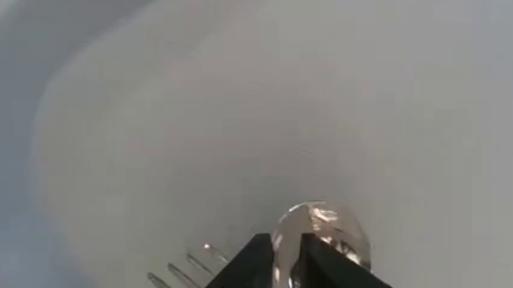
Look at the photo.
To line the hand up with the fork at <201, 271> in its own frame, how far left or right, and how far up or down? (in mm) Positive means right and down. -26, 23
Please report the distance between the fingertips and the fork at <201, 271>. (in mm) 44
